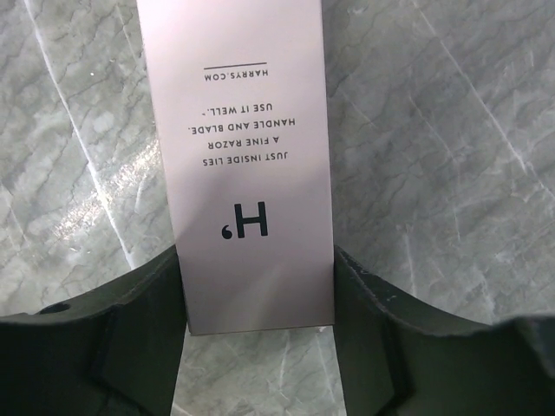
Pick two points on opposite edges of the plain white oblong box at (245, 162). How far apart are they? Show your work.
True span ≈ 5.3 cm
Opposite edges: (164, 167), (329, 158)
Span in the image = √((329 − 164)² + (167 − 158)²) = 165 px
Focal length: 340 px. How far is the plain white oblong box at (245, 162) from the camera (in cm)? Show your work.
Depth = focal length × true span ÷ span in the image = 340 × 5.3 ÷ 165 = 10.9 cm
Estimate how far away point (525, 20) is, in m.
0.135
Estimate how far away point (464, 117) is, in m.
0.144
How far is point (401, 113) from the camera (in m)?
0.143
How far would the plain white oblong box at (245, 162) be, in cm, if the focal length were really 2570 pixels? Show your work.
Depth = focal length × true span ÷ span in the image = 2570 × 5.3 ÷ 165 = 82.6 cm
